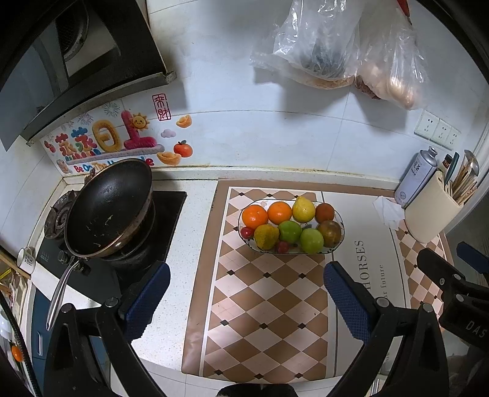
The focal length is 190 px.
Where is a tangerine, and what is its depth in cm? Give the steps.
Location: (253, 215)
Opposite edges: (243, 221), (265, 210)
Size in the image = √((265 − 243)² + (221 − 210)²) = 25 px
Physical size ≈ 5.9 cm
Depth = focal length × physical size / size in the image = 190 × 5.9 / 25 = 44.8 cm
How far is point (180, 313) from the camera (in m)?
0.352
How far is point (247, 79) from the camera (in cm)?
34.5
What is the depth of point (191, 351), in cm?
29.9
